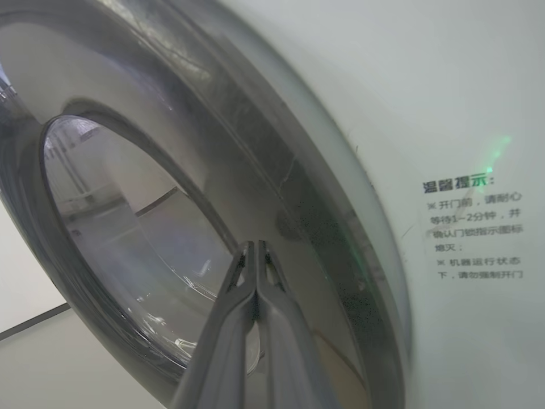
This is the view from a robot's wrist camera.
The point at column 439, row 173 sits 9.7 cm from the camera.
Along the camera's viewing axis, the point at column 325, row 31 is 10.0 cm out.
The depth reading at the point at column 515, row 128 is 8.2 cm.
